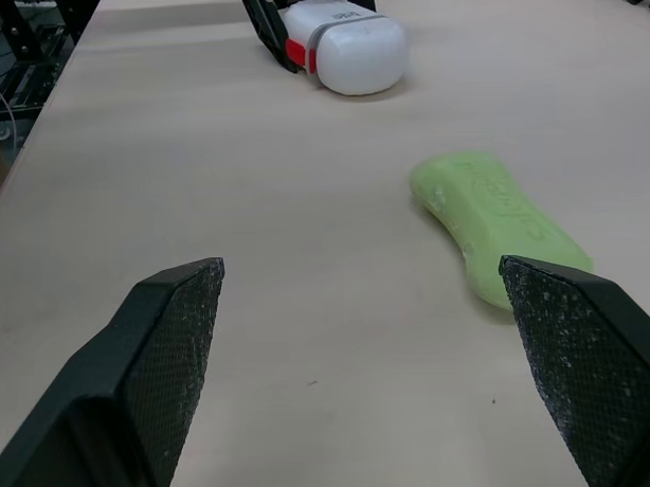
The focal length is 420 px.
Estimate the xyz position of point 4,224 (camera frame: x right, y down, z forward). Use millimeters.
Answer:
(-165, -10, 210)

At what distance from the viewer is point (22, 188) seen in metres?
0.231

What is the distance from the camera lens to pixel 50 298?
0.175 m

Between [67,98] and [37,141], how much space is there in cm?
5.8

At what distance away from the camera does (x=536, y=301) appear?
0.087m

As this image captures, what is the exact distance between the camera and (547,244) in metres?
0.162

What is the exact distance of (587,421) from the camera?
0.071 metres

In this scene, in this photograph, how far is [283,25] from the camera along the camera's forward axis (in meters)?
0.309

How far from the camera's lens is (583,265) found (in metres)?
0.157

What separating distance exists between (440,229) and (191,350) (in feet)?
0.499

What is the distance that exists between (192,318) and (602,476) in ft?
0.255

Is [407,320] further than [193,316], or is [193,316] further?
[407,320]

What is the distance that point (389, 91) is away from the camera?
0.304 m

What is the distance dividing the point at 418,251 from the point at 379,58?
0.153 m

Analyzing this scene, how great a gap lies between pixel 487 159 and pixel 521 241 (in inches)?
2.21

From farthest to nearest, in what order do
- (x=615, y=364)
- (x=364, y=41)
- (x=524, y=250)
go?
(x=364, y=41) → (x=524, y=250) → (x=615, y=364)

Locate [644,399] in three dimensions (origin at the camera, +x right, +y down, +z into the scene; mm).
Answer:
(46, 23, 59)

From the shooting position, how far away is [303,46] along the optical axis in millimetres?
293

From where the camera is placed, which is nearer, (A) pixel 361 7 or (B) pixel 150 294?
(B) pixel 150 294

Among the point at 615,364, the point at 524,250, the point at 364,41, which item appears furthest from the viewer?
the point at 364,41

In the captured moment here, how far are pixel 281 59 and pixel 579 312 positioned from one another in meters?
0.308

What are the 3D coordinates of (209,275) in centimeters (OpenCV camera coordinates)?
(-2.7, 0.7, 9.5)

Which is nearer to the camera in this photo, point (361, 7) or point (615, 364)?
point (615, 364)
